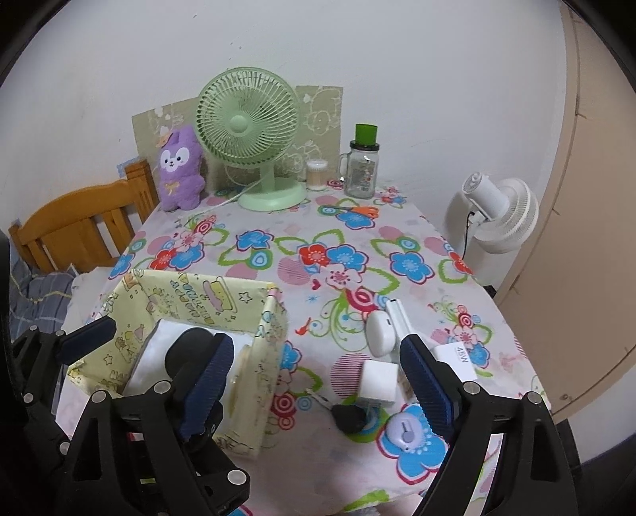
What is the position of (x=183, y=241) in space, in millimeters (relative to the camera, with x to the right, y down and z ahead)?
(-273, -62, 451)

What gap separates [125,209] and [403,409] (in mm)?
881

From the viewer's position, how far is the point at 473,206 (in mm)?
664

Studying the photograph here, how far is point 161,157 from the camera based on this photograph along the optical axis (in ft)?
1.618

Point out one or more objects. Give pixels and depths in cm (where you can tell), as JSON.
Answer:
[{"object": "white oval case", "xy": [380, 334], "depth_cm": 25.5}, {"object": "wooden chair", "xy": [76, 231]}, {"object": "green lid", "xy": [365, 135], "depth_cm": 48.9}, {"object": "purple plush", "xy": [179, 175], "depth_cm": 50.4}, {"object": "white bar", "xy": [400, 317], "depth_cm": 26.6}, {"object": "white floor fan", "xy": [501, 214], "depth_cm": 60.2}]

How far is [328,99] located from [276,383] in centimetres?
64.8

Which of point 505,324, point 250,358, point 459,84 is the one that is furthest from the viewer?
point 459,84

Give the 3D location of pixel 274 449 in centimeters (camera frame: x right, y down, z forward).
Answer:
(-4.0, 17.5, 19.2)

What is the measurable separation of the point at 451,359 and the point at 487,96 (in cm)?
85.6

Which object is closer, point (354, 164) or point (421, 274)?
point (421, 274)

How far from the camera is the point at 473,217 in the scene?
66.2 cm

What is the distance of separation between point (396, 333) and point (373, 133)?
453 millimetres

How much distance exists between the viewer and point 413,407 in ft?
0.733

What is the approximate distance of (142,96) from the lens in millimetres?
406

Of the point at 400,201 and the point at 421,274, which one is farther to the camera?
the point at 400,201

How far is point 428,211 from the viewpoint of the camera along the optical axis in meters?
0.809

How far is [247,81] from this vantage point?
324mm

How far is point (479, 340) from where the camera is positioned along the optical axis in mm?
281
